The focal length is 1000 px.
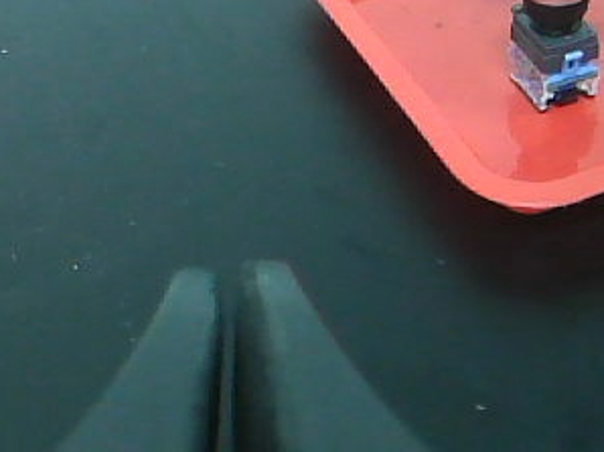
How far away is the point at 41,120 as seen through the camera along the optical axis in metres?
0.530

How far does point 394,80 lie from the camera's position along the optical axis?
472 millimetres

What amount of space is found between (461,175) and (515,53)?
0.098 metres

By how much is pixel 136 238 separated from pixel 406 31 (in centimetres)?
19.3

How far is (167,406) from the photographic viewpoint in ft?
0.287

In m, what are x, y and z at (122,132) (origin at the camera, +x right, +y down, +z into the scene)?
(-0.093, -0.048, 0.516)

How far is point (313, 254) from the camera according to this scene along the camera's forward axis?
1.464 feet

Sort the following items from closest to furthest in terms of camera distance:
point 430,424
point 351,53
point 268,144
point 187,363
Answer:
point 187,363
point 430,424
point 268,144
point 351,53

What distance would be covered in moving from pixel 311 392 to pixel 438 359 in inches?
12.59

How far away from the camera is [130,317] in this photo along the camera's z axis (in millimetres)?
434

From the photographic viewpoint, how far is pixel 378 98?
0.513 meters

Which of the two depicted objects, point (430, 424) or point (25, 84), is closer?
point (430, 424)

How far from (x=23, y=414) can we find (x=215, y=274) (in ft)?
0.320

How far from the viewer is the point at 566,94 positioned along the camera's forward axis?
486mm

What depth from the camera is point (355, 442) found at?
0.275ft

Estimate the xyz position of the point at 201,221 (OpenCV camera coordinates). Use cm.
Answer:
(-4.6, -0.2, 46.7)

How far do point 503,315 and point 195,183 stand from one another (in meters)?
0.158

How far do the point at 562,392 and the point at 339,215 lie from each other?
12.2 cm

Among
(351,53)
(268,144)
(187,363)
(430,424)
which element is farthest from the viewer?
(351,53)

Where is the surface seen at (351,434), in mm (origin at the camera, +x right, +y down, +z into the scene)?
(4, 17, 85)

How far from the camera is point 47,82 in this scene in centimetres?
55.4

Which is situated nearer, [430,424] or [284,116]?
[430,424]
